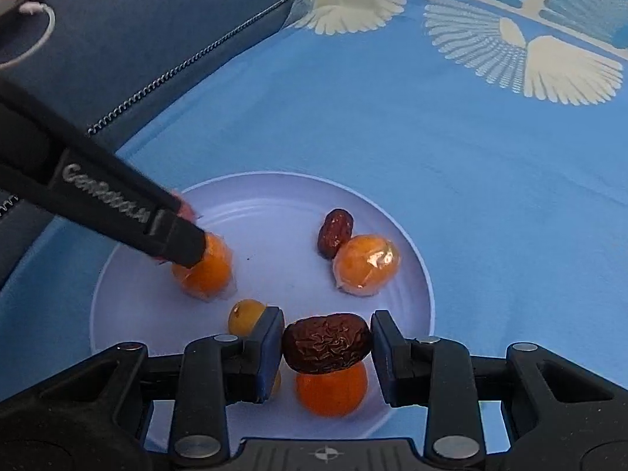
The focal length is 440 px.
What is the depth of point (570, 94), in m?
0.416
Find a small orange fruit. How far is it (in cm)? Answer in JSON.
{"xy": [336, 393], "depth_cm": 19.9}
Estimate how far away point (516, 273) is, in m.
0.273
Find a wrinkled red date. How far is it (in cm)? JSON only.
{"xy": [336, 229], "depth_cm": 27.4}
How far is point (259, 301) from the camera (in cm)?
25.6
